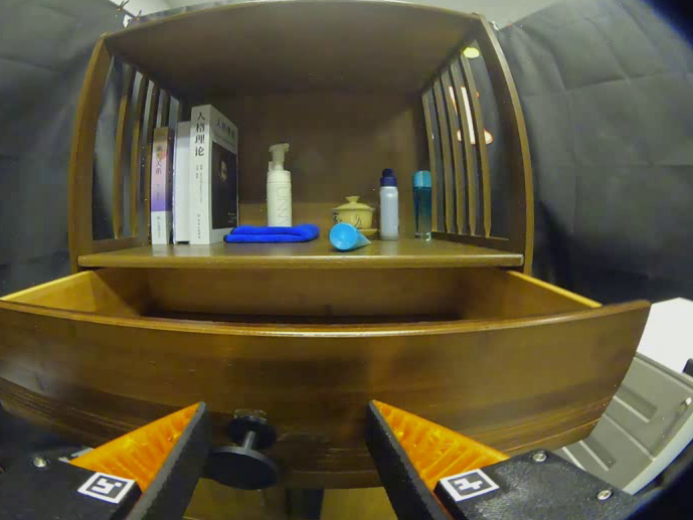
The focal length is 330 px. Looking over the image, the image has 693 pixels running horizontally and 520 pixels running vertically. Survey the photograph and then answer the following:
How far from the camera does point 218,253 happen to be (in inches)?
13.85

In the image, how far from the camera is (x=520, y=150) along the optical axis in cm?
31.3

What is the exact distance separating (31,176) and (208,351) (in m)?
1.03

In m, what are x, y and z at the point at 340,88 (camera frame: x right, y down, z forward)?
(0.004, -0.413, 0.607)

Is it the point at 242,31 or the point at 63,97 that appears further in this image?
the point at 63,97

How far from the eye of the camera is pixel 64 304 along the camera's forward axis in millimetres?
254

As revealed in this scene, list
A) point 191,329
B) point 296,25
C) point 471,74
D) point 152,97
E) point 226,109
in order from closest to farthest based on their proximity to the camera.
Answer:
point 191,329 < point 296,25 < point 471,74 < point 152,97 < point 226,109

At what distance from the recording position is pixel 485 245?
0.41m

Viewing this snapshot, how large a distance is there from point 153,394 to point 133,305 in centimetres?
33.0

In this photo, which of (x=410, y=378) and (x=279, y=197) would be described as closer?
(x=410, y=378)

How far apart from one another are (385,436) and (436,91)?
628 mm

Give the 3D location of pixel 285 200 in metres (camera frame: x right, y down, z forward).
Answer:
(-0.105, -0.121, 0.565)

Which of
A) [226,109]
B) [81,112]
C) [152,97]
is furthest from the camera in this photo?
[226,109]

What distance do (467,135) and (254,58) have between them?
0.38m

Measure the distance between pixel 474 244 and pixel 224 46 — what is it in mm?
517

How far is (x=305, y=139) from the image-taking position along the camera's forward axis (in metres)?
0.65

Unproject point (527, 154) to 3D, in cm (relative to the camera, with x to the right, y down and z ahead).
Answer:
(21.1, -13.5, 31.7)

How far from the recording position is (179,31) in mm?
319

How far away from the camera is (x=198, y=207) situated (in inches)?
18.91

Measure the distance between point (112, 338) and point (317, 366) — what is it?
0.10 metres

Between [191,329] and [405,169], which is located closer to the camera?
[191,329]

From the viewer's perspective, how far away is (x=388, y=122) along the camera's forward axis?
0.65 metres

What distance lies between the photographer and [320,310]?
0.46 metres
